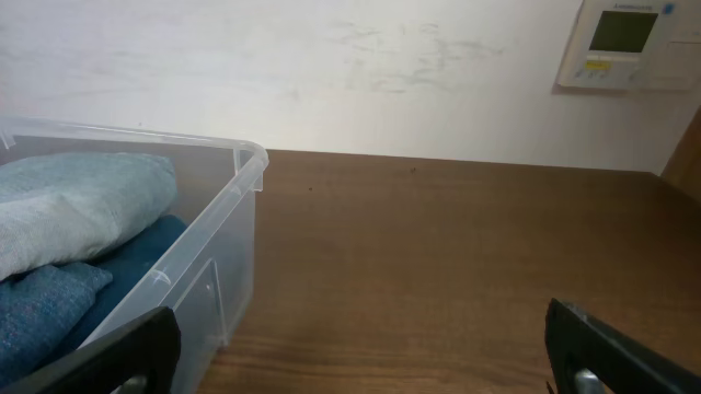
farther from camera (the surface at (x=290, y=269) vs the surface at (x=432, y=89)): The surface at (x=432, y=89)
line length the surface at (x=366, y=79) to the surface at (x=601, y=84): 36.7 centimeters
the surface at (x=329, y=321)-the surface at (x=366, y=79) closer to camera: The surface at (x=329, y=321)
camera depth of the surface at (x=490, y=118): 59.0 centimeters
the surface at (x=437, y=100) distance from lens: 57.6 centimeters
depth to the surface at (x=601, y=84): 54.8 centimeters
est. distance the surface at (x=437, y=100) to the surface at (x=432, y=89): 2.0 centimeters
